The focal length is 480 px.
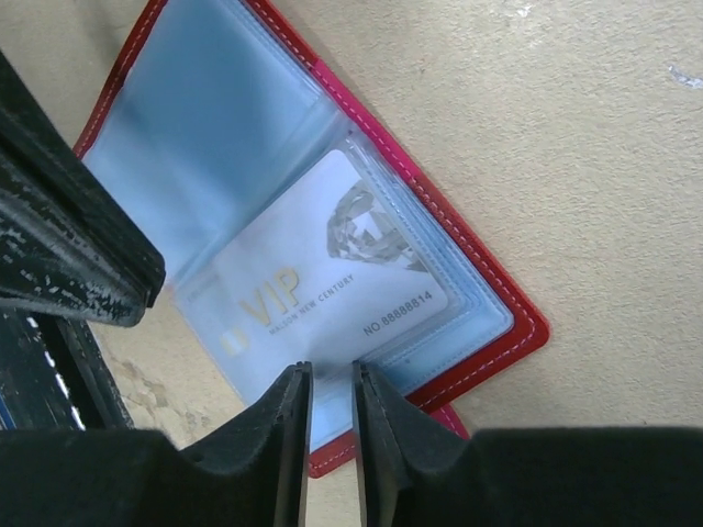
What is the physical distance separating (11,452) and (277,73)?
131 millimetres

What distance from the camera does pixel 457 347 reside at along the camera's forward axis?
0.452ft

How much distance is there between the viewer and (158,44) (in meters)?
0.161

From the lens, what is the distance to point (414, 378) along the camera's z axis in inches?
5.69

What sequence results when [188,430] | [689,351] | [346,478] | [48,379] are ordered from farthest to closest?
[48,379] > [188,430] > [346,478] > [689,351]

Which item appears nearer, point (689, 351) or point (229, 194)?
point (689, 351)

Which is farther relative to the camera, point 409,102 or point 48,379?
point 48,379

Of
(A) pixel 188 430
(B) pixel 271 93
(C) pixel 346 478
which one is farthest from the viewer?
(A) pixel 188 430

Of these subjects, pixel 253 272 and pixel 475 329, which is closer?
pixel 475 329

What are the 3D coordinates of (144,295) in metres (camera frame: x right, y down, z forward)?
(-0.052, 0.008, 0.118)

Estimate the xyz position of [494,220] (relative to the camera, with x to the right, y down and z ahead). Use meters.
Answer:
(0.039, -0.012, 0.132)

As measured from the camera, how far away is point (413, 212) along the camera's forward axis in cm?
13.4

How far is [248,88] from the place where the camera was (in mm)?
148

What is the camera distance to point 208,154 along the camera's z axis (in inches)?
6.25

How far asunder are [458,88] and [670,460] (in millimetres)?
111

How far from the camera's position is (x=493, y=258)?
0.429 ft

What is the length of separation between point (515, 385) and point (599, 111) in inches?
3.05

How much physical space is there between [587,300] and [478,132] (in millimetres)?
53

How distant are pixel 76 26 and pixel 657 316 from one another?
0.712 feet

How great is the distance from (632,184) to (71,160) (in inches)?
5.24

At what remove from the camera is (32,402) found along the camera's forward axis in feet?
0.814

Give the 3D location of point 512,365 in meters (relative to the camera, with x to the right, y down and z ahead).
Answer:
(0.047, 0.030, 0.139)

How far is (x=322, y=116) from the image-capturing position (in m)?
0.140
